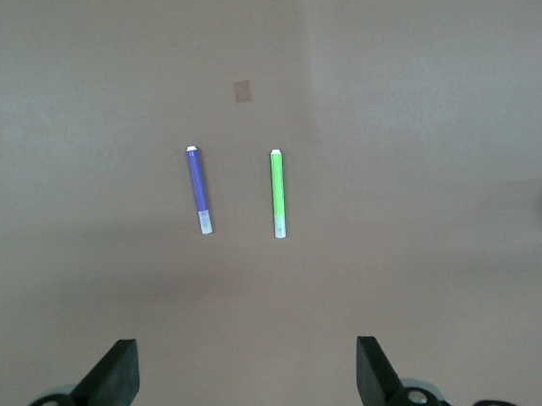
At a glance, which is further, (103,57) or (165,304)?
(165,304)

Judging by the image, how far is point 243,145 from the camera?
550 millimetres

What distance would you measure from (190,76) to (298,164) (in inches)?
7.99

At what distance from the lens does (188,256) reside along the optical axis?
0.571 meters

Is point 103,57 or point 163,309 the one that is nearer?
point 103,57

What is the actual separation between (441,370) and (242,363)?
0.325 meters

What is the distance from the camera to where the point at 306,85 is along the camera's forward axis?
537 mm

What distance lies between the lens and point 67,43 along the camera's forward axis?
0.530 metres

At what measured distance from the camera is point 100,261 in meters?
0.573

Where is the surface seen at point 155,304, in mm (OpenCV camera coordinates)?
(-182, 161, 582)

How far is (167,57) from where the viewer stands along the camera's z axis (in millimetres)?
533

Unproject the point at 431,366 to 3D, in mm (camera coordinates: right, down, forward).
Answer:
(261, 267, 594)

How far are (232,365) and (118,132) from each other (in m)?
0.407

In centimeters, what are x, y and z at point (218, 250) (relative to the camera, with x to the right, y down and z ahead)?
(-8.1, 7.4, 57.0)

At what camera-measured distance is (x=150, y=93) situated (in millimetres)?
540

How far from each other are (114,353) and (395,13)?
558mm

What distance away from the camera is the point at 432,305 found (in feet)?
1.905

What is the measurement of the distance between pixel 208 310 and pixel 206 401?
160 mm

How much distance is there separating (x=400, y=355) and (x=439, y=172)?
0.980 feet

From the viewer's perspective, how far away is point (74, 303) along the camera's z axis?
0.582m
